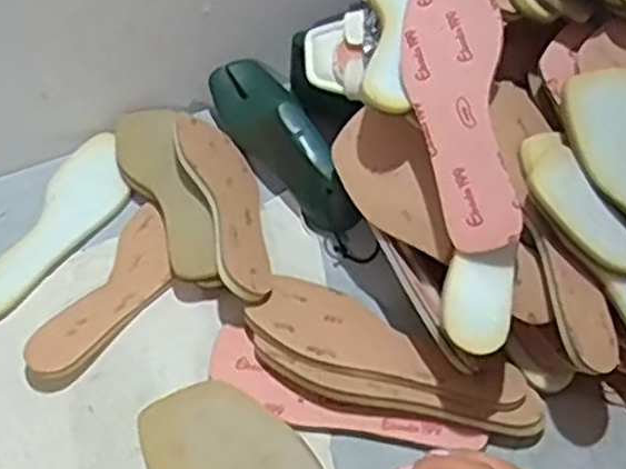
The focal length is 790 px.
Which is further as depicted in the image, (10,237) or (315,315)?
(10,237)

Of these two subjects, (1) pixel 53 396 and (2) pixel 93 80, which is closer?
(1) pixel 53 396

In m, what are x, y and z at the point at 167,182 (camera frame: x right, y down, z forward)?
(-0.143, -0.051, 0.783)

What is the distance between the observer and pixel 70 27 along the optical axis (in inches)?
29.18

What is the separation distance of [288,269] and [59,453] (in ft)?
0.823

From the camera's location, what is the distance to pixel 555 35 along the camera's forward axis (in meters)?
0.628

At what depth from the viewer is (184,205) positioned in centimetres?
76.1

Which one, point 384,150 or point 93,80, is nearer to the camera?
point 384,150

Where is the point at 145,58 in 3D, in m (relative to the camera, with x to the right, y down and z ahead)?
(-0.171, -0.181, 0.811)

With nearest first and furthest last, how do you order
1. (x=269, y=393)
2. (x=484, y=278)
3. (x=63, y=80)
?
(x=484, y=278)
(x=269, y=393)
(x=63, y=80)

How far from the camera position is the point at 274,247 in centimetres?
76.5

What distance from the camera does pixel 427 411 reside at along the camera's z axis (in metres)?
0.629

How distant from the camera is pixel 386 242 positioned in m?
0.672

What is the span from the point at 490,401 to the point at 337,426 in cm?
12.4

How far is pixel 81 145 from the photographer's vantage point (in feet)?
2.754

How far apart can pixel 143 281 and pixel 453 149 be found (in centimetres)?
30.9

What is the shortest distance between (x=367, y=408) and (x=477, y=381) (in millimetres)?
90

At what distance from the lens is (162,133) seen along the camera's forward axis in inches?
32.43

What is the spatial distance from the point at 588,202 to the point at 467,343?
0.489 feet

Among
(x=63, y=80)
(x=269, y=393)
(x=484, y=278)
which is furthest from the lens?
(x=63, y=80)

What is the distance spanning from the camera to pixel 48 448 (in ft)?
2.131

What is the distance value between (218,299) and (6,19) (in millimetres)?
317

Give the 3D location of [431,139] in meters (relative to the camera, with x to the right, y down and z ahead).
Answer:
(0.094, -0.075, 0.614)
